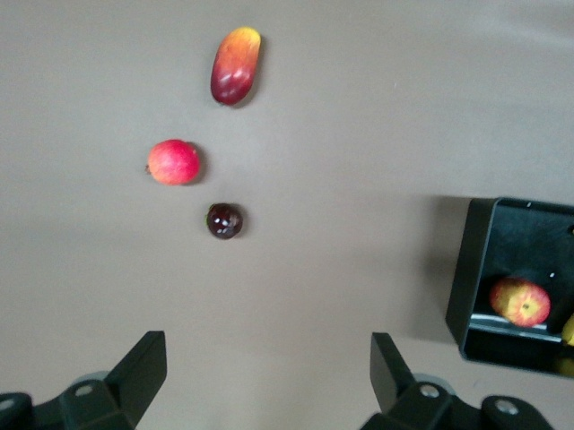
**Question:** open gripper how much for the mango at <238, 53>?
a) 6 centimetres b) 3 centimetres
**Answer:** a)

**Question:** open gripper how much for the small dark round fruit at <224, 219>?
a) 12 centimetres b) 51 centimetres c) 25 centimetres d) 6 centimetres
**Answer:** d)

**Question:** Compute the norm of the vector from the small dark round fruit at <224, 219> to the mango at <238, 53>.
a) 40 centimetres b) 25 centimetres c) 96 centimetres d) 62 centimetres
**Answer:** b)

